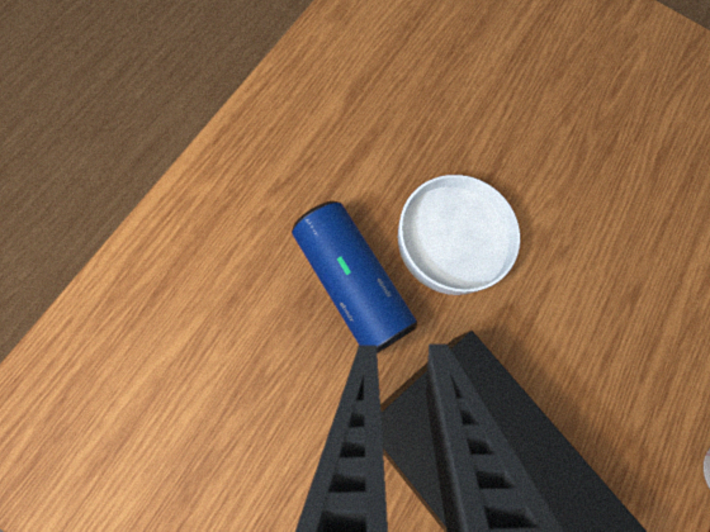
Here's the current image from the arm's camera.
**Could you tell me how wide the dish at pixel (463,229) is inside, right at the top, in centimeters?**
11 centimeters

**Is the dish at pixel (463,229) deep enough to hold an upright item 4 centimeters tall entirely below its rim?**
Nope

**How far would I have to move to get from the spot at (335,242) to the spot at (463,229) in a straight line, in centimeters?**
14 centimeters

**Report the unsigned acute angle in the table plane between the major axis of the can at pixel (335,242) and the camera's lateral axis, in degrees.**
58 deg

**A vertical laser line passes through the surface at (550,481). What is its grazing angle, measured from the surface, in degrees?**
90 deg

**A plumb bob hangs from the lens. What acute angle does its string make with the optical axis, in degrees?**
15 deg

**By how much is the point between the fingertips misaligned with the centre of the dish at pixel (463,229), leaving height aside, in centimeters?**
18 centimeters

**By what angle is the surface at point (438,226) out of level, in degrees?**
0 deg

